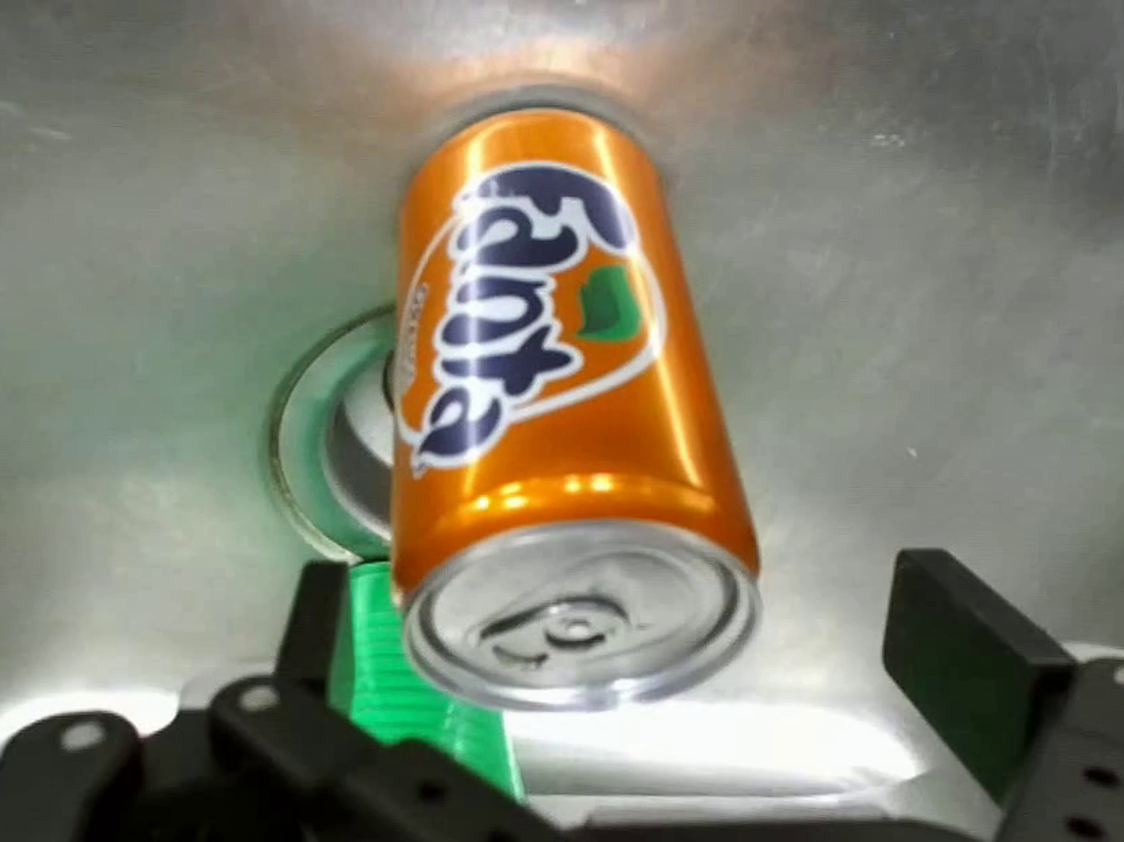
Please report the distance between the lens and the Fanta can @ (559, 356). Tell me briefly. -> About 0.151 m.
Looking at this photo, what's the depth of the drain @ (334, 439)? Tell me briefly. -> The drain @ (334, 439) sits about 0.281 m away.
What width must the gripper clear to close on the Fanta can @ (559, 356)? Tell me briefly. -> Approximately 0.052 m.
